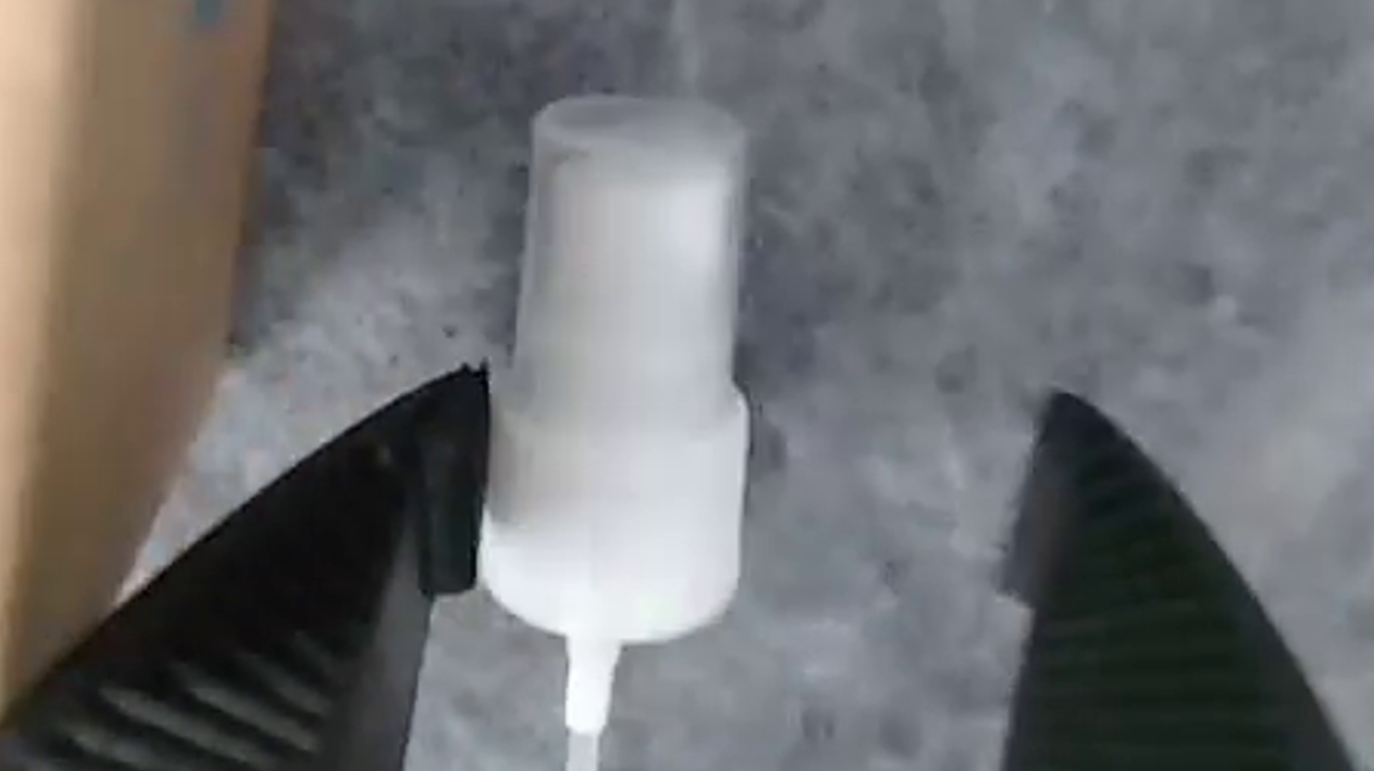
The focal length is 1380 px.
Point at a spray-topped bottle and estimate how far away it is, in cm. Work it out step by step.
Position in the image: (622, 410)
Edges: (487, 507), (738, 524)
Size in pixels = sqrt((738 - 487)^2 + (524 - 507)^2) = 252 px
Physical size: about 2.3 cm
Distance from the camera = focal length * physical size / size in pixels = 1380 * 2.3 / 252 = 12.6 cm
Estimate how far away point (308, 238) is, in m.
0.124
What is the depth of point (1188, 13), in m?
0.114
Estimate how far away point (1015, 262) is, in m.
0.122
